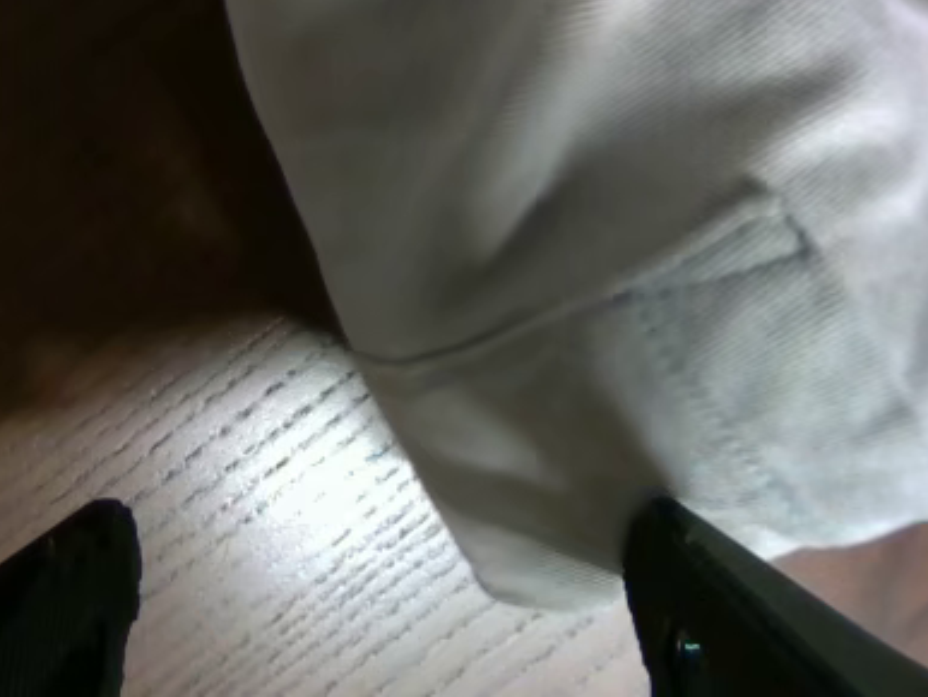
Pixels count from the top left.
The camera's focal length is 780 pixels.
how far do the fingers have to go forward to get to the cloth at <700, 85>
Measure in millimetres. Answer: Around 25mm forward.
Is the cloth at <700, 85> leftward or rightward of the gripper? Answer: I'd say right.
